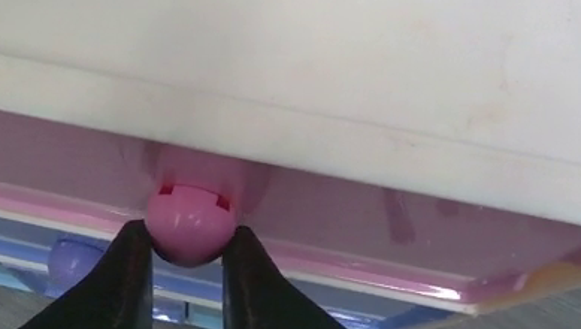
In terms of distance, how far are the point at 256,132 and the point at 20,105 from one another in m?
0.038

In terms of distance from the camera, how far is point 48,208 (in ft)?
0.482

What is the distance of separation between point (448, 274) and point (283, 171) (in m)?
0.064

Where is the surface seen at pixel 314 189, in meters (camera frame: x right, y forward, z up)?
(0.004, 0.113, -0.004)

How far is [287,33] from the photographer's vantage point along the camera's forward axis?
0.367ft

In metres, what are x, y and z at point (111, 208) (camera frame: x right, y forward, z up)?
(-0.041, 0.144, -0.010)

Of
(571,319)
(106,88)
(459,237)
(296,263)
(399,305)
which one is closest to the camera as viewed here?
(106,88)

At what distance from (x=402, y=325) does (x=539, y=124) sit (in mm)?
114

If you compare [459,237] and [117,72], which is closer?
[117,72]

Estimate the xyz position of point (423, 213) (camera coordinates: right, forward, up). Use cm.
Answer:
(2.2, 11.6, -0.8)

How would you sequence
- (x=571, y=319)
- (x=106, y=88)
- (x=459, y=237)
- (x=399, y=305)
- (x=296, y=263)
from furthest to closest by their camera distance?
(x=571, y=319) > (x=399, y=305) > (x=296, y=263) > (x=459, y=237) > (x=106, y=88)

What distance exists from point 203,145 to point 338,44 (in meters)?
0.030

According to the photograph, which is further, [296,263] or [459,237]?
[296,263]

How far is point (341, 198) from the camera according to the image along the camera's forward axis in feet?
0.379

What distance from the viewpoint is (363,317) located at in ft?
0.707

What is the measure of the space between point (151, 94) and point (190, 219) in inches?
1.10

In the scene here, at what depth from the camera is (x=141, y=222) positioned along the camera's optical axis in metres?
0.138

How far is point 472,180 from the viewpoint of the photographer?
0.107 metres

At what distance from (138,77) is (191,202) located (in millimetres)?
27

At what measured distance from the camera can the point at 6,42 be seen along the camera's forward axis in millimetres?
102

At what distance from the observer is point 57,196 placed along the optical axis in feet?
0.465

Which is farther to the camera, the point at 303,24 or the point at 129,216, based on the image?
the point at 129,216

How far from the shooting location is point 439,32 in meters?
0.117
